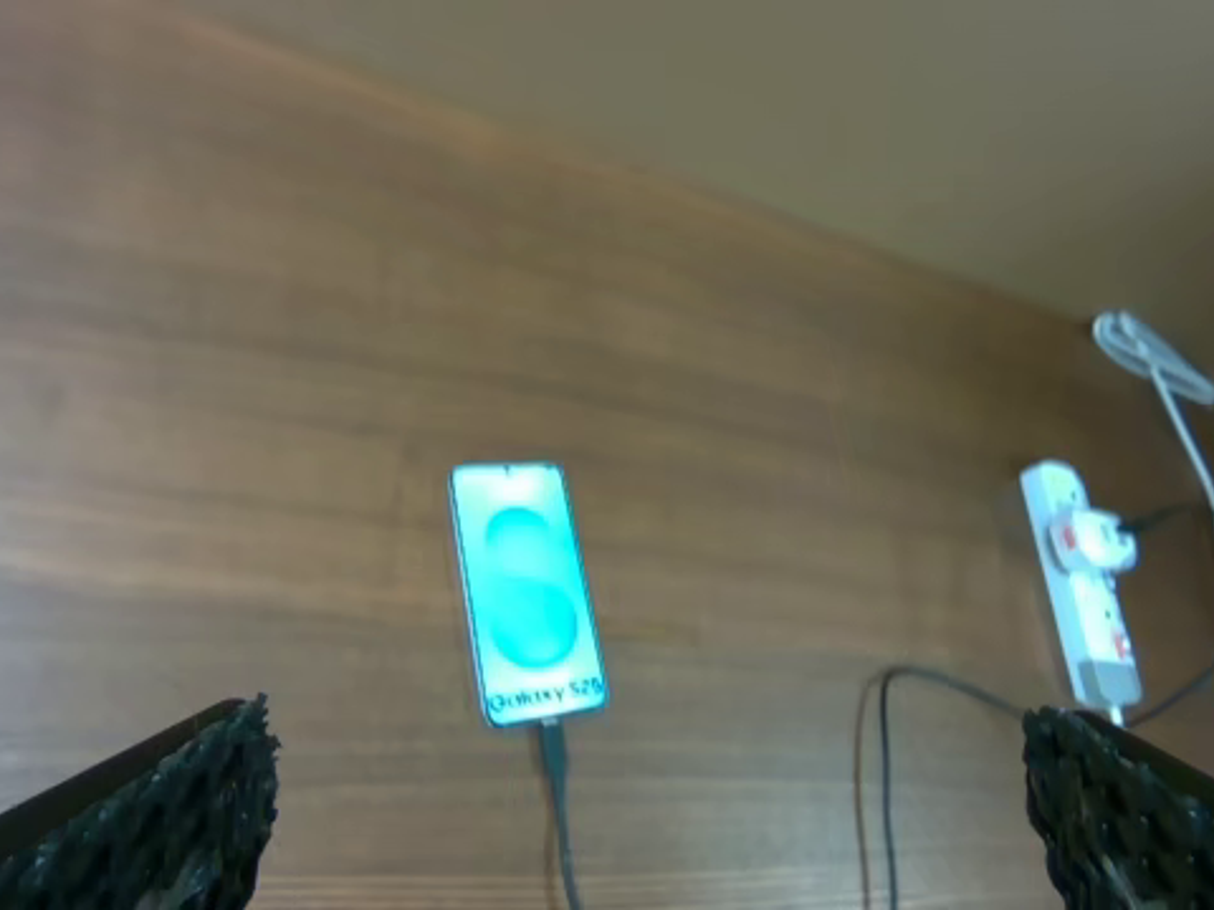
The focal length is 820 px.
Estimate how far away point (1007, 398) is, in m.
0.751
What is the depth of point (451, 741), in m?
0.405
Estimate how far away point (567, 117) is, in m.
0.613
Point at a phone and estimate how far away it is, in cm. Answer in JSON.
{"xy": [532, 628], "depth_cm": 44.5}
